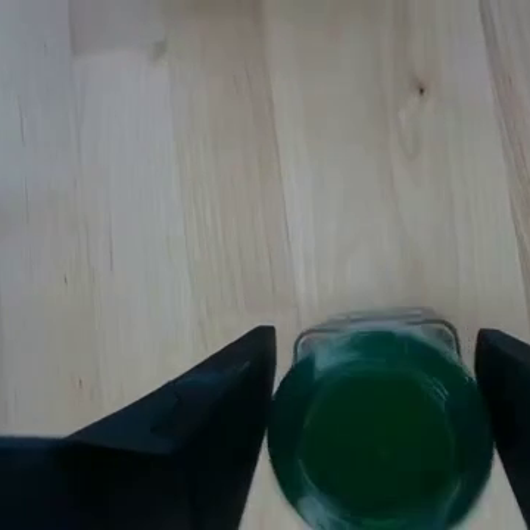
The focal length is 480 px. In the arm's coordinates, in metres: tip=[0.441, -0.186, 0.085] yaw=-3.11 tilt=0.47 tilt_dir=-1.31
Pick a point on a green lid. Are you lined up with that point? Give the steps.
Green lid: pixel (379, 429)
Spot straight below the gripper: (375, 353)
Gap right in the picture: about 0.002 m
Gap up in the picture: about -0.010 m
Picture right, in the arm's axes = (cos(yaw), sin(yaw)) = (cos(-3.11), sin(-3.11)) = (-1.000, -0.032)
Picture up, in the arm's axes = (-sin(yaw), cos(yaw)) = (0.032, -1.000)
Move = gap right * picture right + gap up * picture up = 0.002 * (-1.000, -0.032) + (-0.010) * (0.032, -1.000) = (-0.002, 0.010) m
Target = tip + move = (0.441, -0.186) + (-0.002, 0.010) = (0.439, -0.176) m
Length of the move = sqrt((-0.002)^2 + 0.010^2) = 0.010 m
Lined up (within 0.02 m)? 0.010 < 0.02, so yes
